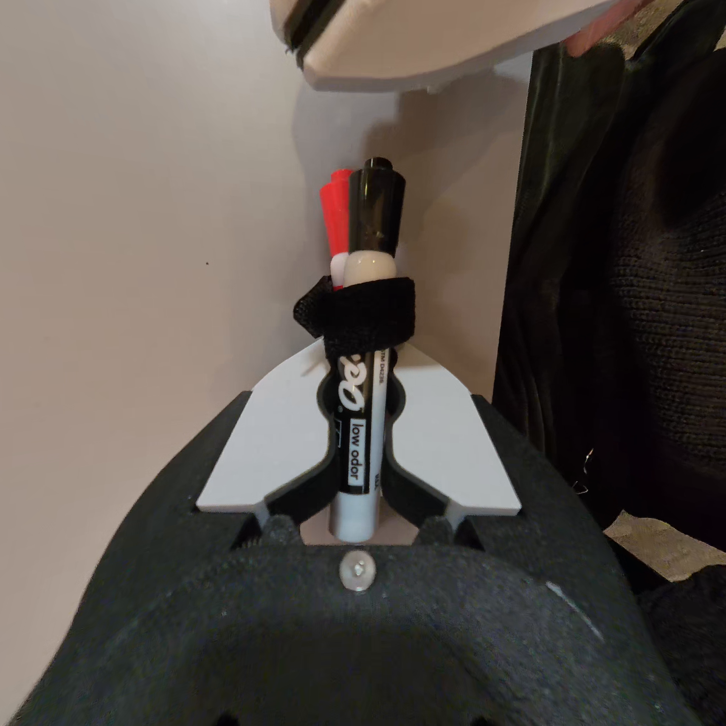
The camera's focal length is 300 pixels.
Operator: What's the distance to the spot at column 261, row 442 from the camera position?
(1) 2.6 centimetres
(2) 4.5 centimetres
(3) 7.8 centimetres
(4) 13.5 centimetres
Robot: (3)
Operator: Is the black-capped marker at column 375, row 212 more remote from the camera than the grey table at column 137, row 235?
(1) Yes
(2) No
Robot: (2)
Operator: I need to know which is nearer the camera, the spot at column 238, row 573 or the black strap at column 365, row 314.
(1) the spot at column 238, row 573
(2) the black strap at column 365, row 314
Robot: (1)
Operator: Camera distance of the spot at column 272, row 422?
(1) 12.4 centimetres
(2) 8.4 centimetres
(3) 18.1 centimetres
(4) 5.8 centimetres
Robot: (2)
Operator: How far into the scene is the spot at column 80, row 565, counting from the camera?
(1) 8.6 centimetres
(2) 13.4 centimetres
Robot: (2)
